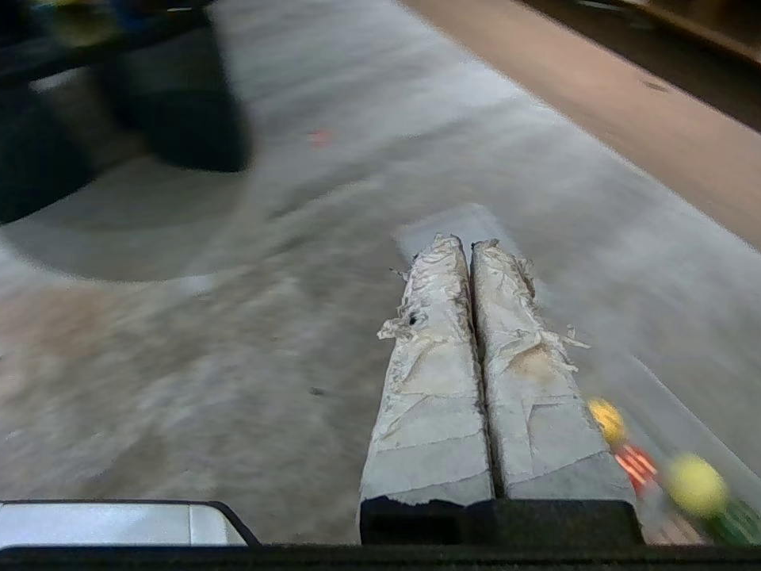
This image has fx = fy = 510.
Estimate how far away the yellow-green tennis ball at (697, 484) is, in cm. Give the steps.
Physical size ≈ 6.3 cm
Edge pixels: (677, 505), (714, 469)
Size in pixels = √((714 − 677)² + (505 − 469)²) = 52 px
Depth = focal length × physical size / size in pixels = 510 × 6.3 / 52 = 61.8 cm
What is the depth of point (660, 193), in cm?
102.3
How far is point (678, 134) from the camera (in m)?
1.148
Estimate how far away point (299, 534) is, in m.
0.664
